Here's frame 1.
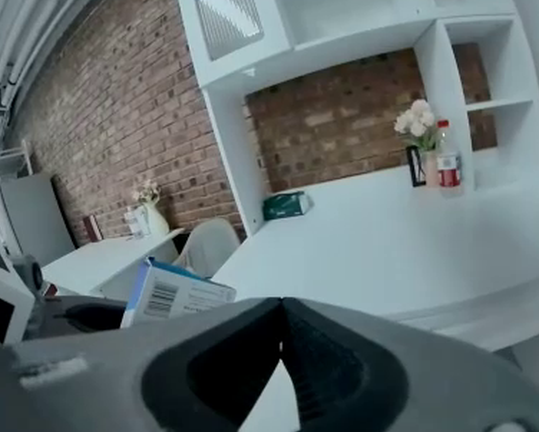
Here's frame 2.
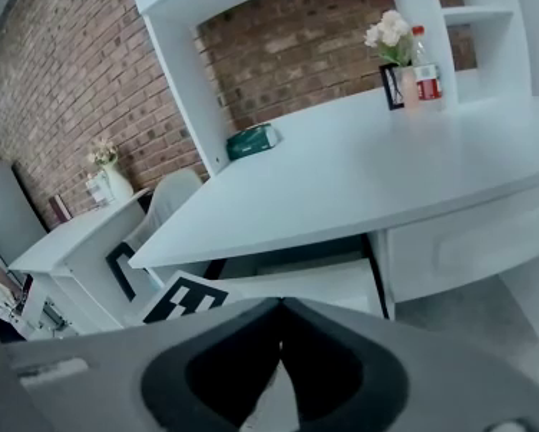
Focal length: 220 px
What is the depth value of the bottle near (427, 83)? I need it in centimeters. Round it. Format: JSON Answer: {"value_cm": 40}
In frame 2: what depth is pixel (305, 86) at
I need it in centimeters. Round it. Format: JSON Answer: {"value_cm": 70}
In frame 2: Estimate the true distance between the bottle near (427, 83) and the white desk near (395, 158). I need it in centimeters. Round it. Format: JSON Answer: {"value_cm": 32}
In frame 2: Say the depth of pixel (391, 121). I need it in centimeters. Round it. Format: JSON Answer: {"value_cm": 49}
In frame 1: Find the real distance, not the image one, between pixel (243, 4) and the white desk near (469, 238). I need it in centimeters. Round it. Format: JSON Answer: {"value_cm": 82}
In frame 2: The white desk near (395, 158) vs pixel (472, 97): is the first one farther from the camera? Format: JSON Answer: {"value": false}
